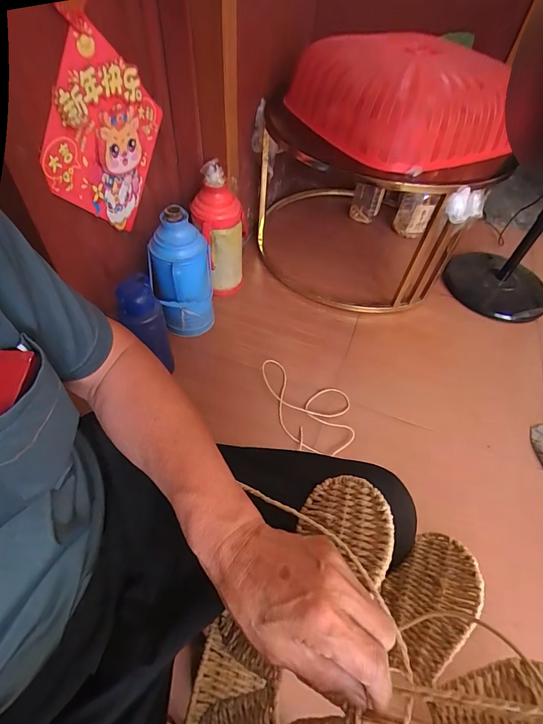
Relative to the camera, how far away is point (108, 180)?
0.838m

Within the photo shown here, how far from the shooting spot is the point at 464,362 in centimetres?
117.1

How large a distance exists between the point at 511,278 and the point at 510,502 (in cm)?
84.9

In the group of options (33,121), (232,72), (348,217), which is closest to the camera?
(33,121)

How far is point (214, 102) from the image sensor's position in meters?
0.911

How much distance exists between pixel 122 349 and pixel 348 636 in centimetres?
30.7

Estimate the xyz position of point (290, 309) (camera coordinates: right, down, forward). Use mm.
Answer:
(63, -181, 1273)

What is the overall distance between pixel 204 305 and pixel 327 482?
0.738 meters

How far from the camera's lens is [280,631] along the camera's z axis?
0.256 metres

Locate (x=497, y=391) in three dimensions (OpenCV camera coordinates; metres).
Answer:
(0.671, 0.087, 1.105)

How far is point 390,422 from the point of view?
3.352ft

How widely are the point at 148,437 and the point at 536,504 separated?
0.973 meters

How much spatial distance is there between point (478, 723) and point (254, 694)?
19.2 centimetres

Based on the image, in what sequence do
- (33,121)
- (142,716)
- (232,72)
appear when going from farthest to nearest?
(232,72) > (33,121) > (142,716)

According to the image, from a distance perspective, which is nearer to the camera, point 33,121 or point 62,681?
point 62,681

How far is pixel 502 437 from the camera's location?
3.314ft

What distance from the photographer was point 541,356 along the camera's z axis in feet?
3.922

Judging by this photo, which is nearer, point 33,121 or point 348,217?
point 33,121

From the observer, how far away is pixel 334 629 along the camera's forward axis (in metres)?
0.239

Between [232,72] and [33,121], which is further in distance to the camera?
[232,72]

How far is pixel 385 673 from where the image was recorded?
0.797 feet

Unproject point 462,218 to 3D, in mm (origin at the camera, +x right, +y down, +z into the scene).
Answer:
(506, -379, 986)

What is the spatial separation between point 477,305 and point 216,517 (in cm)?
129.8
